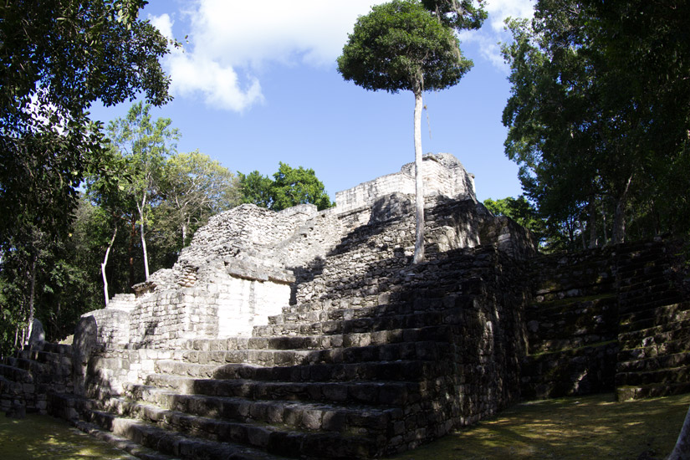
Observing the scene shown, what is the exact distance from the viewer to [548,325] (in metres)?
8.47

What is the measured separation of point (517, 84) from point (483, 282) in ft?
45.6

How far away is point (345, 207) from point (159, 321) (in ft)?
35.8

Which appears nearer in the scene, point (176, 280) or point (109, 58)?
point (109, 58)

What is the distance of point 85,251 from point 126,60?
22735mm

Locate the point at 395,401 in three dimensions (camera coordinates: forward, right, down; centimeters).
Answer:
(461, 50, 171)

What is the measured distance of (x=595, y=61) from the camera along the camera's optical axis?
12.7 meters

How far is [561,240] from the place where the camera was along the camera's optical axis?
2831cm

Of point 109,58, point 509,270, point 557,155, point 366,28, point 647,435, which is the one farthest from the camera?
point 557,155

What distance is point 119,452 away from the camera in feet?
18.6

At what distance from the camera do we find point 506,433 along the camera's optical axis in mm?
5062

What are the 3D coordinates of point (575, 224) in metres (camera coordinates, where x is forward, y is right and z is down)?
(26.58, 13.28, -0.31)

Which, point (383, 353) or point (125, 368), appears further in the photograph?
point (125, 368)

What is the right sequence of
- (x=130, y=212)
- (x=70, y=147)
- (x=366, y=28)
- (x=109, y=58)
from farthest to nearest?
(x=130, y=212)
(x=366, y=28)
(x=109, y=58)
(x=70, y=147)

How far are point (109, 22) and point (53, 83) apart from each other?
62.6 inches

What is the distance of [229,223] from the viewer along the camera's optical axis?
1769cm

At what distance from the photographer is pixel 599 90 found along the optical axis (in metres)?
13.4

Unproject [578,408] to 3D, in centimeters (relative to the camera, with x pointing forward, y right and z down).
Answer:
(585, 297, 227)

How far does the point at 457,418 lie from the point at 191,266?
484 inches

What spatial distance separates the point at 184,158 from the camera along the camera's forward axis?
26047 millimetres

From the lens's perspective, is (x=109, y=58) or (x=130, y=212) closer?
(x=109, y=58)

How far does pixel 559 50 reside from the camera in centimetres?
1734

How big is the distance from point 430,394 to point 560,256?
6.84 m
